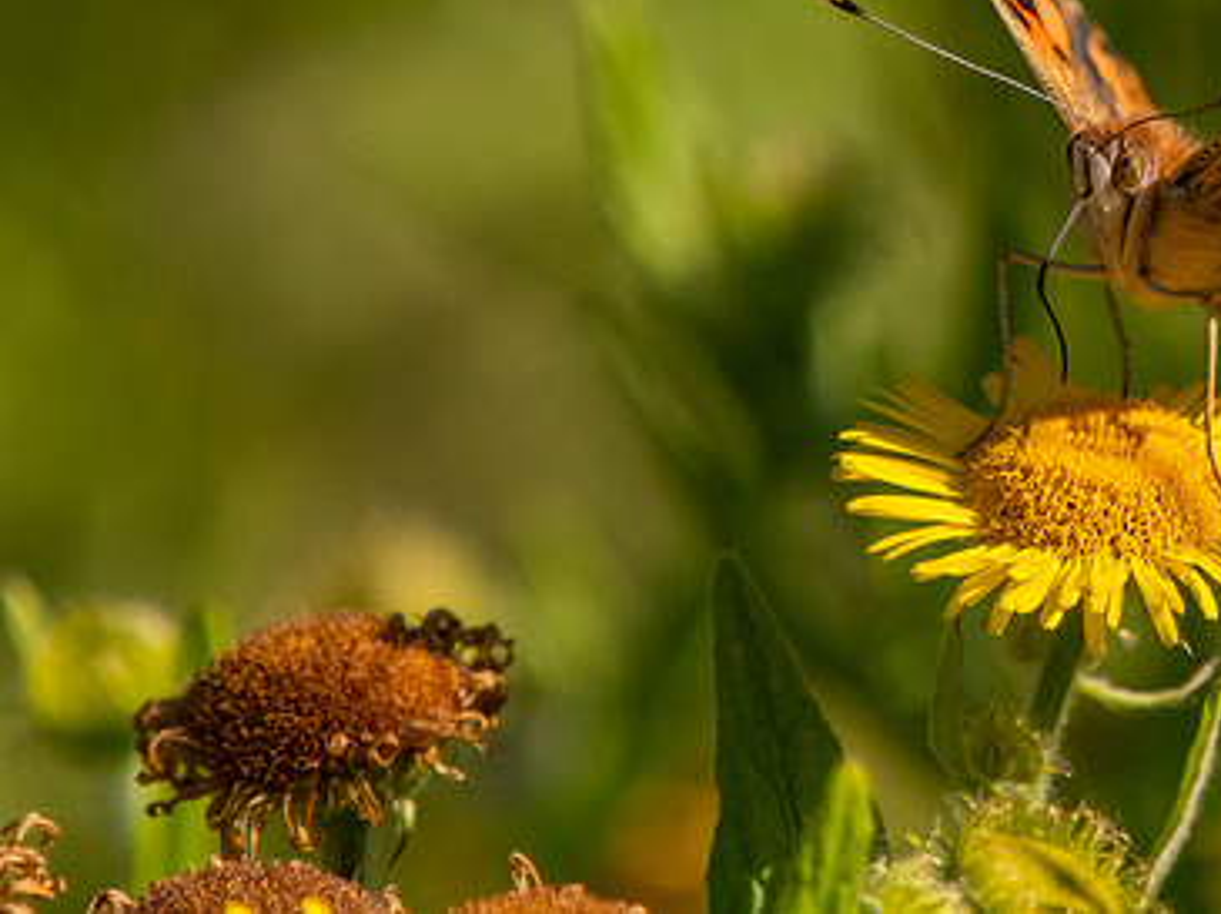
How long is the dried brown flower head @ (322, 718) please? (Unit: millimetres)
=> 16 mm
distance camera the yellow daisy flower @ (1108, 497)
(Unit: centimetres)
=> 16.5 cm
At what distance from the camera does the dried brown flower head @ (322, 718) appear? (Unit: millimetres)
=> 152 mm
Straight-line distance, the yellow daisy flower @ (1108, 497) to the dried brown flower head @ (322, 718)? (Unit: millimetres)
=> 36 mm
